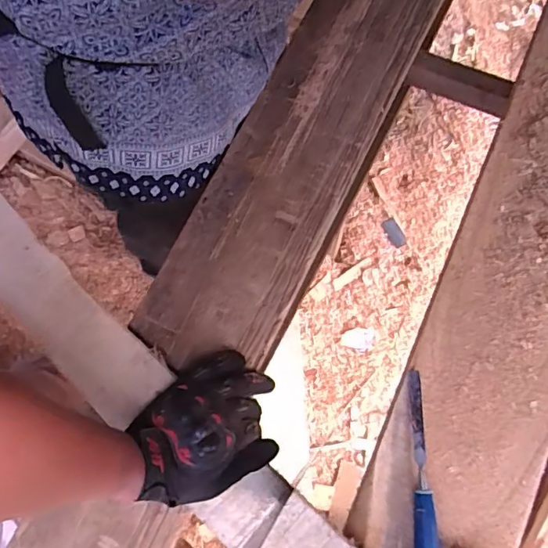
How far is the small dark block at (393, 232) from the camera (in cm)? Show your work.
Endpoints: (385, 219), (401, 246)
Physical size ≈ 8.1 cm
Apparent size = √((401 − 385)² + (246 − 219)²) = 31 px
Focal length ≈ 530 px
Distance from the camera = focal length × physical size / apparent size = 530 × 8.1 / 31 = 138.5 cm
